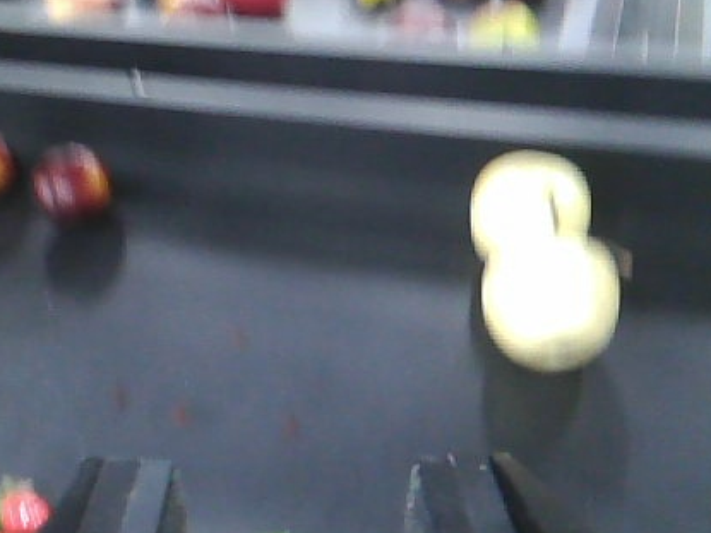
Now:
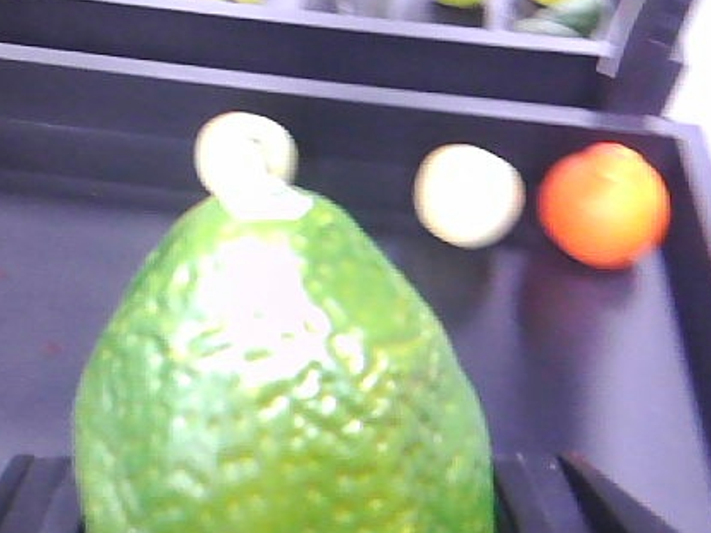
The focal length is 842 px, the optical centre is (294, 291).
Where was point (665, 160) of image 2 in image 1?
out of view
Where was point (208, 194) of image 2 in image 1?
[479, 261]
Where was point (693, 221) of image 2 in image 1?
out of view
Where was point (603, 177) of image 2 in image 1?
out of view
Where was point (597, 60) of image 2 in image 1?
out of view
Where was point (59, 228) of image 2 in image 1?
[304, 290]
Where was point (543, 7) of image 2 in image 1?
out of view
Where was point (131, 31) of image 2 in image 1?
[389, 78]
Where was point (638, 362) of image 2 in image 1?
out of view
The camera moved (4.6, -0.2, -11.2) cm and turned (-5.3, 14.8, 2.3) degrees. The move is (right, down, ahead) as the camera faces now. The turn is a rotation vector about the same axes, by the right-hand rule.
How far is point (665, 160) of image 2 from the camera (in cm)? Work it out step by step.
Same point in image 1: out of view, so can't triangulate
Estimated depth ~ 76.0 cm
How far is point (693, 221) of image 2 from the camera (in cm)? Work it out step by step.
Same point in image 1: out of view, so can't triangulate
Estimated depth ~ 69.7 cm
